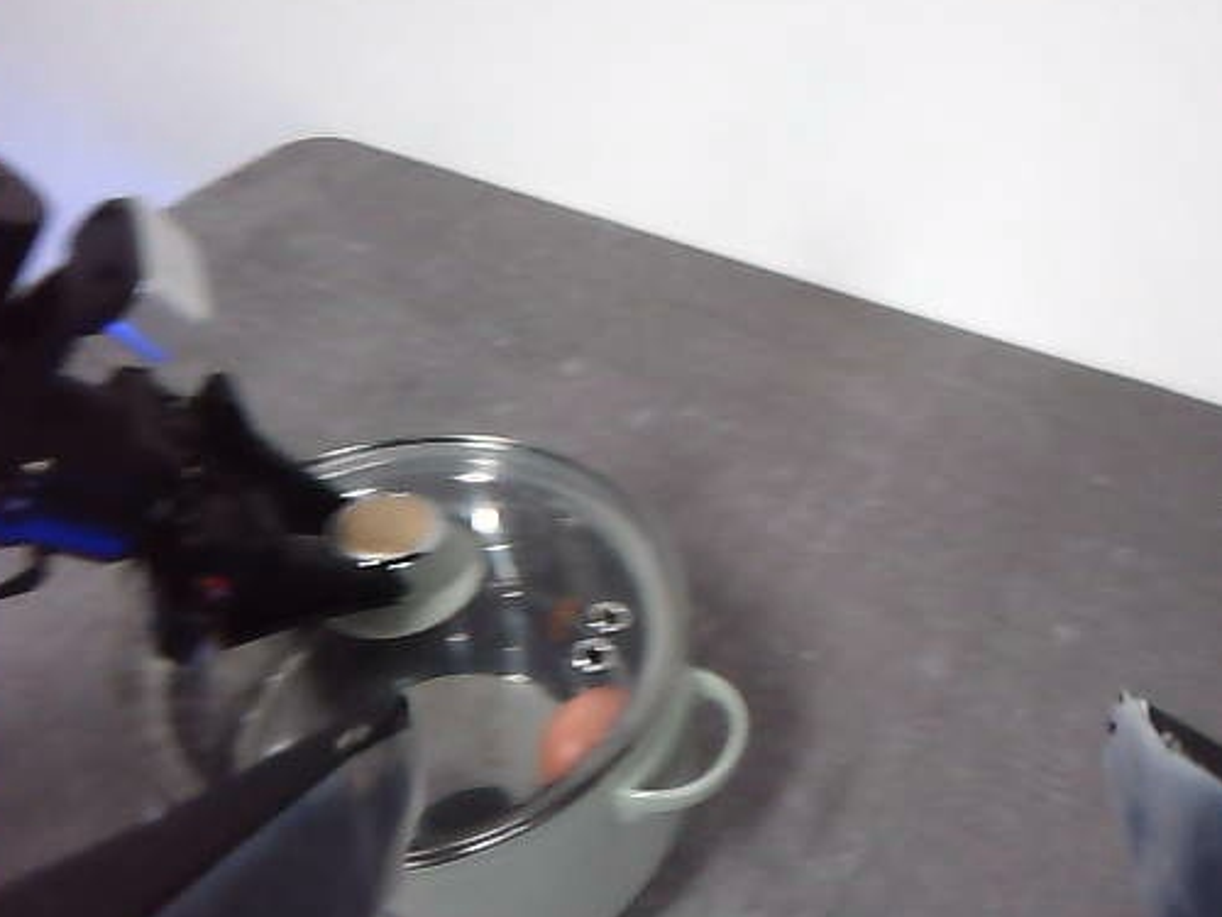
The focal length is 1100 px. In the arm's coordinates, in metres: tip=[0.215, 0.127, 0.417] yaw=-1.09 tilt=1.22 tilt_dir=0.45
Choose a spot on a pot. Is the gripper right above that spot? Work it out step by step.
Pot: at (529, 883)
Spot straight below the gripper: below the picture
Error right in the picture: about -0.065 m
Error up in the picture: about 0.146 m
Picture right, in the arm's axes = (cos(yaw), sin(yaw)) = (cos(-1.09), sin(-1.09)) = (0.462, -0.887)
Picture up, in the arm's axes = (-sin(yaw), cos(yaw)) = (0.887, 0.462)
Move = error right * picture right + error up * picture up = -0.065 * (0.462, -0.887) + 0.146 * (0.887, 0.462) = (0.099, 0.125) m
New position = tip + move = (0.215, 0.127) + (0.099, 0.125) = (0.314, 0.252) m
Distance to move = sqrt(0.099^2 + 0.125^2) = 0.159 m
Lined up (within 0.02 m)? 0.159 >= 0.02, so no
